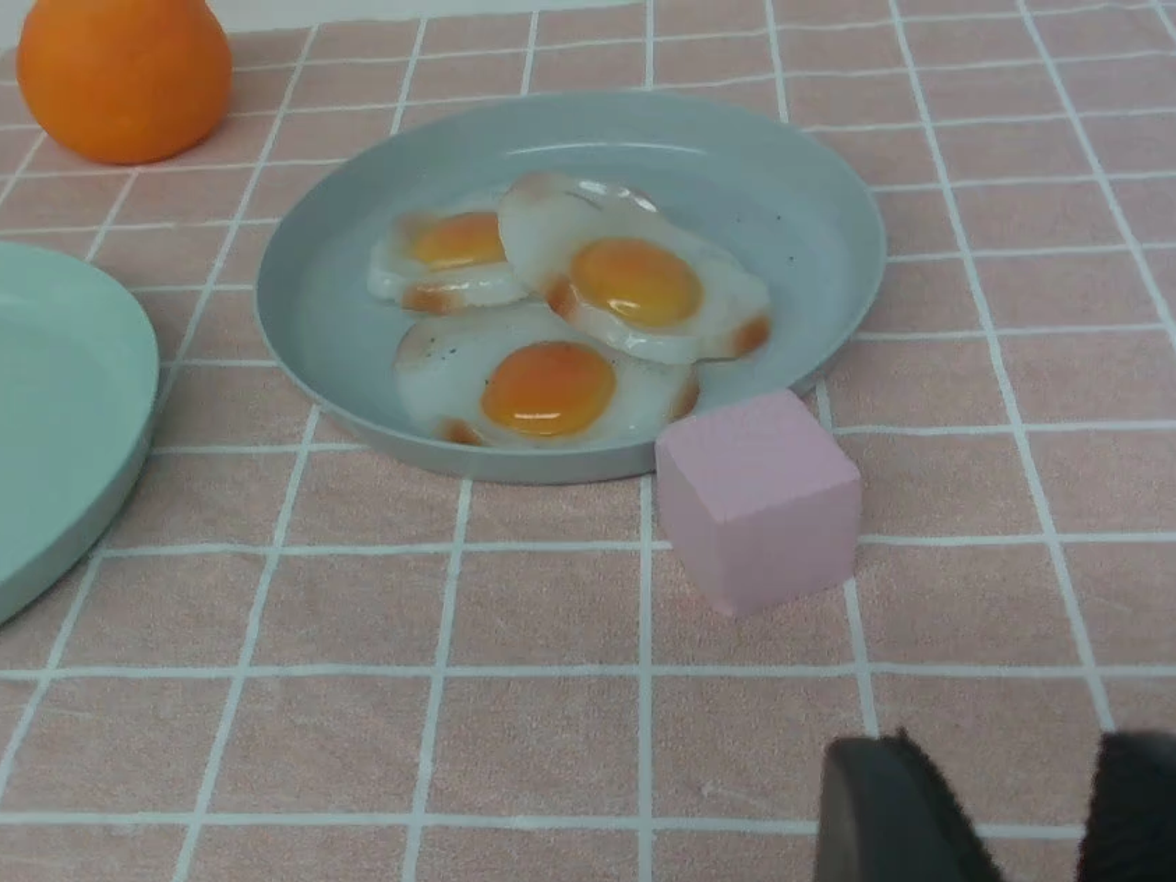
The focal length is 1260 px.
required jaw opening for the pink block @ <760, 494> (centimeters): 4.8
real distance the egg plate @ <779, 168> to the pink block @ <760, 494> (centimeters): 18.4
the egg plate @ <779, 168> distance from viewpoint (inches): 16.5
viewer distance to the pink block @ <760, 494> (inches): 10.9
